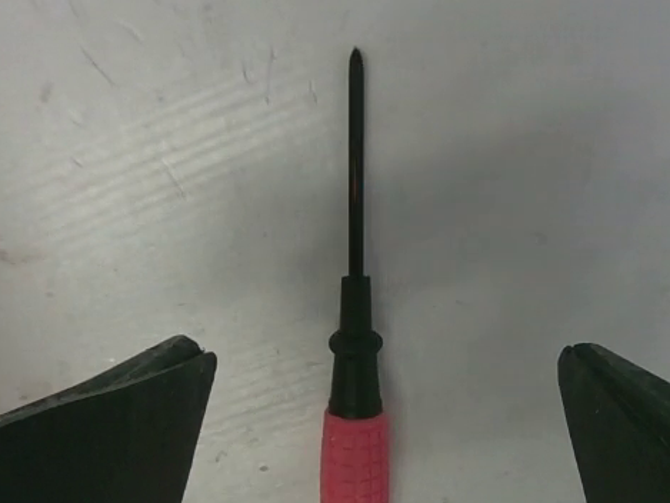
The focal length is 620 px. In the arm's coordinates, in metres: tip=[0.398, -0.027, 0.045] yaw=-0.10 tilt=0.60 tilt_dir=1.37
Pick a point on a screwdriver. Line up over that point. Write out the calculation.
Screwdriver: at (356, 479)
Going straight down, the gripper lands at: (373, 293)
Offset right in the image ≈ -0.006 m
Offset up in the image ≈ -0.056 m
Image right, in the arm's axes = (cos(yaw), sin(yaw)) = (cos(-0.10), sin(-0.10)) = (0.995, -0.100)
Image up, in the arm's axes = (-sin(yaw), cos(yaw)) = (0.100, 0.995)
Move = offset right × image right + offset up × image up = -0.006 × (0.995, -0.100) + (-0.056) × (0.100, 0.995) = (-0.012, -0.055) m
Goal = tip + move = (0.398, -0.027) + (-0.012, -0.055) = (0.386, -0.082) m
Length of the move = √((-0.012)² + (-0.055)²) = 0.056 m
Lined up already (within 0.02 m)? 0.056 ≥ 0.02, so no
